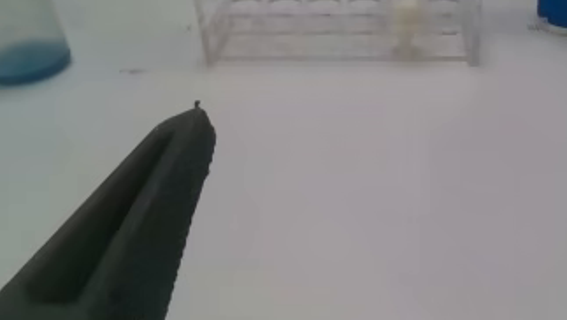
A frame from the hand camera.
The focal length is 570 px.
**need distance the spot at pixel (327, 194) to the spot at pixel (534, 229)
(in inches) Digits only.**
5.1

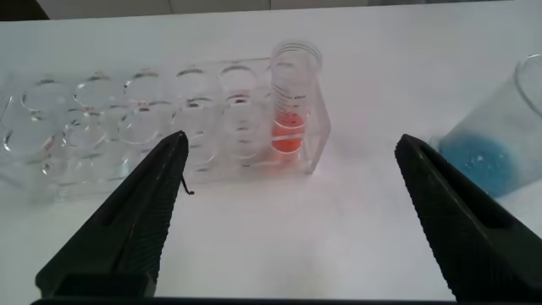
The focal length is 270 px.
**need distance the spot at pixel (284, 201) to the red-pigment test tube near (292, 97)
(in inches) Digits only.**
3.9

